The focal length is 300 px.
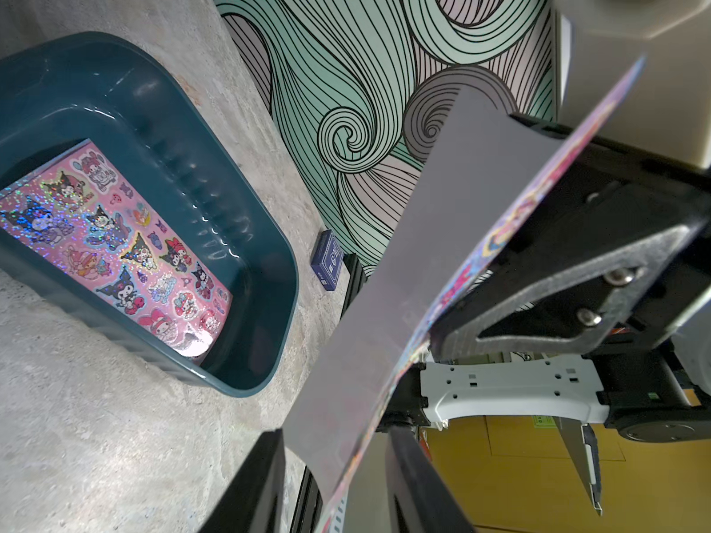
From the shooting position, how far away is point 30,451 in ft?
0.515

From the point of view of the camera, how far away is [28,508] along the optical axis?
0.499 feet

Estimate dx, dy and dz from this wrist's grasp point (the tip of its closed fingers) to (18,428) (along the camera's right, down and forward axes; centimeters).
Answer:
(-18.5, 3.4, 6.0)

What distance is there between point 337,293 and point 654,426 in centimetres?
43.7

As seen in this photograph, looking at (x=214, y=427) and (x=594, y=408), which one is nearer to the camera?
(x=214, y=427)

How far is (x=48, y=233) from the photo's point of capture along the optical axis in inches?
7.09

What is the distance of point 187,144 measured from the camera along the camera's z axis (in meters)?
0.251

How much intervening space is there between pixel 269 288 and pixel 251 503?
0.919 feet

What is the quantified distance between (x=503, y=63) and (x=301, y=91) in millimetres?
311

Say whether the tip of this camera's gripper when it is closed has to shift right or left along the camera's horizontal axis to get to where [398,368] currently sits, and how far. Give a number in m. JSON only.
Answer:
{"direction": "right", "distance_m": 0.021}

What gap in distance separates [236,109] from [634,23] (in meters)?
0.400

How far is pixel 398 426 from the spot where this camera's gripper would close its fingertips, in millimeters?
378

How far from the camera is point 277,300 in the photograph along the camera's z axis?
0.320 meters

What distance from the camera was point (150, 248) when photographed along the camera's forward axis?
235 mm

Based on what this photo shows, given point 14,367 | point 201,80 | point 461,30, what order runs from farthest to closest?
point 461,30, point 201,80, point 14,367

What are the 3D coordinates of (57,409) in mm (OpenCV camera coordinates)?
(-185, 83, 171)

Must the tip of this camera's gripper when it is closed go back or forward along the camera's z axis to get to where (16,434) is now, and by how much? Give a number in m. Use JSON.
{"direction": "forward", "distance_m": 0.059}

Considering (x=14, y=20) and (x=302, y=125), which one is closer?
(x=14, y=20)

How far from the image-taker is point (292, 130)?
0.546 meters

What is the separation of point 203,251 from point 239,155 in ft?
0.480

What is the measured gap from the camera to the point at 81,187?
7.70 inches

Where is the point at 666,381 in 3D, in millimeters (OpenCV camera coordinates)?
(329, 115, 339)

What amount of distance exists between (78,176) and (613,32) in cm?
29.0

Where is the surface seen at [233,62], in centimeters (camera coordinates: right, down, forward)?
(-16.8, -26.1, 40.2)

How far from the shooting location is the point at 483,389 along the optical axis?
39.6cm

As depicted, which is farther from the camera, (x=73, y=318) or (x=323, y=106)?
(x=323, y=106)

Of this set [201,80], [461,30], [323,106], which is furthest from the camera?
[323,106]
